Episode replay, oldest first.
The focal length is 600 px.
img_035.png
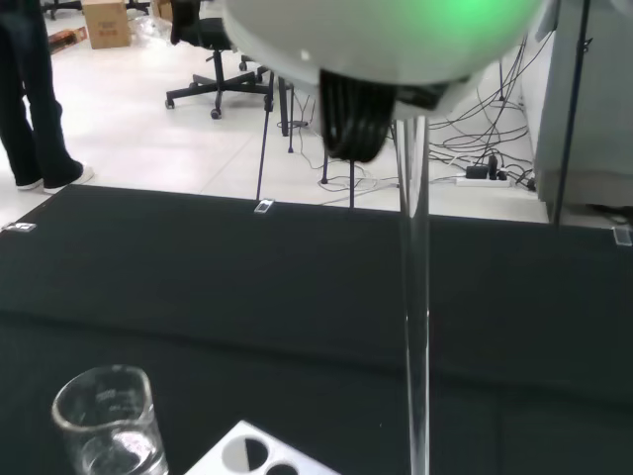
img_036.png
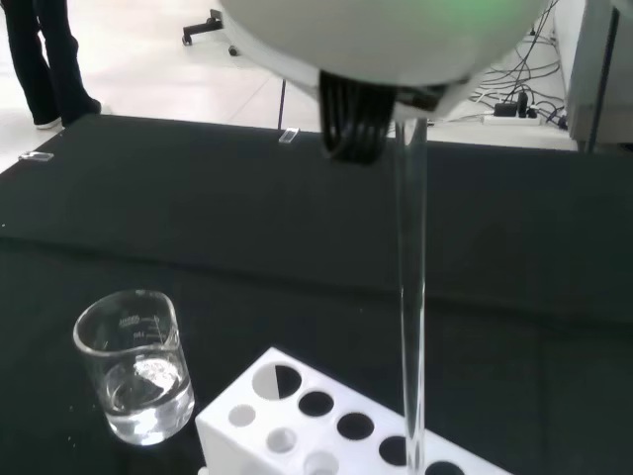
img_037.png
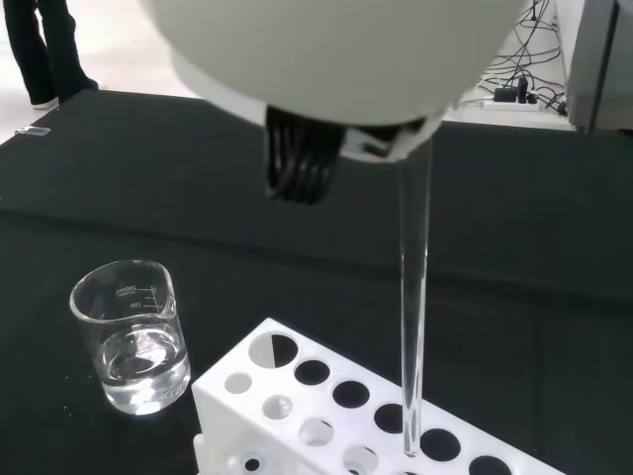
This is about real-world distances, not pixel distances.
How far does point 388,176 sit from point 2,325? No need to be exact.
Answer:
roughly 0.4 m
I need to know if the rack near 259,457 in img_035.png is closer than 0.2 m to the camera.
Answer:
no
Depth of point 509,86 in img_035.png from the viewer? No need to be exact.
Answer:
roughly 3.8 m
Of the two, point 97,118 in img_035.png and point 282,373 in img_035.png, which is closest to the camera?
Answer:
point 282,373 in img_035.png
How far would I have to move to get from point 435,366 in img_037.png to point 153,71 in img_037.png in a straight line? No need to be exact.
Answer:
roughly 2.9 m
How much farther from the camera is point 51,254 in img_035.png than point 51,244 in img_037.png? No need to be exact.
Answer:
0.2 m
